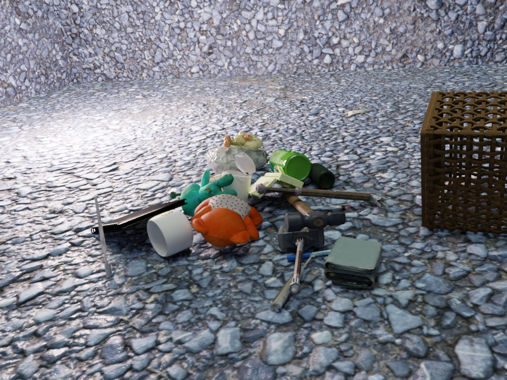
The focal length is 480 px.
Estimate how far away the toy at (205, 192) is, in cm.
121.3
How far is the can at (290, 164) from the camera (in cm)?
140.2
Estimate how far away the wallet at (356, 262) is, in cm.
95.5
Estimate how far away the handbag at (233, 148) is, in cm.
150.3
